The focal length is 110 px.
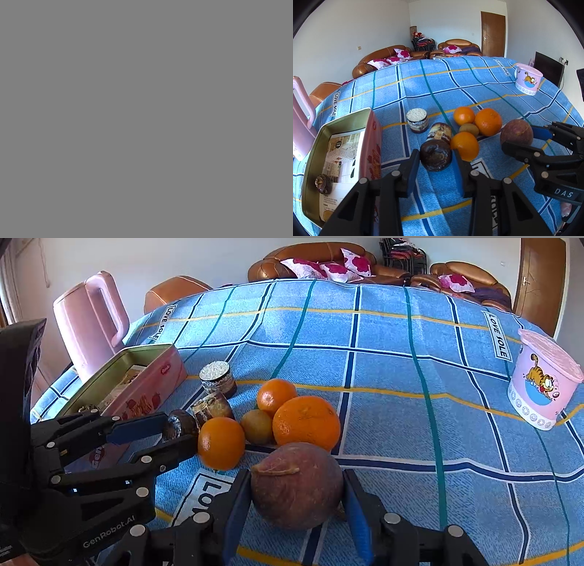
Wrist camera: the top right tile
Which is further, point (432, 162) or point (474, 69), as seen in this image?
point (474, 69)

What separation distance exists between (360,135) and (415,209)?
0.549 feet

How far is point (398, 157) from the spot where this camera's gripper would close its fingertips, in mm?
58

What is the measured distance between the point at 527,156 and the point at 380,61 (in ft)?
7.791

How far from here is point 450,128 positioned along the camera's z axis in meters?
0.155

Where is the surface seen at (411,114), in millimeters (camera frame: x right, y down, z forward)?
(-39, -15, 175)

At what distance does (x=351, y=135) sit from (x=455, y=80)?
0.301 m

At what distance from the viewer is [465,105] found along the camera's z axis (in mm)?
228

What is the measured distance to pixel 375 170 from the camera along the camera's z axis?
0.388 feet

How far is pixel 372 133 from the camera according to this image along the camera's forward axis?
0.469 feet

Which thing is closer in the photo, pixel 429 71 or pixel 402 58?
pixel 429 71

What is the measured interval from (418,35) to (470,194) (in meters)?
4.277

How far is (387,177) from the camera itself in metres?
0.070

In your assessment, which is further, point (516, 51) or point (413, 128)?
point (516, 51)

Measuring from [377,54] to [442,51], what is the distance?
5.863 feet

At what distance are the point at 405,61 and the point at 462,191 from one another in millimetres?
2700

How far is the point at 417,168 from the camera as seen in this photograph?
4.05 inches

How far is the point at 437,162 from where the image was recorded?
0.373 feet

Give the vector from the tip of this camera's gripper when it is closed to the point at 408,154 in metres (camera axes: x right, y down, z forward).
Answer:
(-0.037, 0.009, 0.022)

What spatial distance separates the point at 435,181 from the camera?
12.1 cm

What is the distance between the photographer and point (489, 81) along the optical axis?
309mm

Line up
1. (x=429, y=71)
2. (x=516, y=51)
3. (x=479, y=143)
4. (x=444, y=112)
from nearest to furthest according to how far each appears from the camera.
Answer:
(x=479, y=143)
(x=444, y=112)
(x=429, y=71)
(x=516, y=51)

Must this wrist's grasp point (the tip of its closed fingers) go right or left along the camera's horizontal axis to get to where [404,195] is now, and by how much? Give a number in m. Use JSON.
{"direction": "left", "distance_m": 0.022}

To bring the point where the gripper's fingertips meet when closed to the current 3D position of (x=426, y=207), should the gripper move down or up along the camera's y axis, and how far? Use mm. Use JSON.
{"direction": "down", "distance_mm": 58}

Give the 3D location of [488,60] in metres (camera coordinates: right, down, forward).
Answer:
(0.203, -0.244, 0.341)

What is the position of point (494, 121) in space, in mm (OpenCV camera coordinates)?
(88, -4, 149)

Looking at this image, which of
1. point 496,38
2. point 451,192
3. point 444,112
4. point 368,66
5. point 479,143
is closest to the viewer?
point 451,192
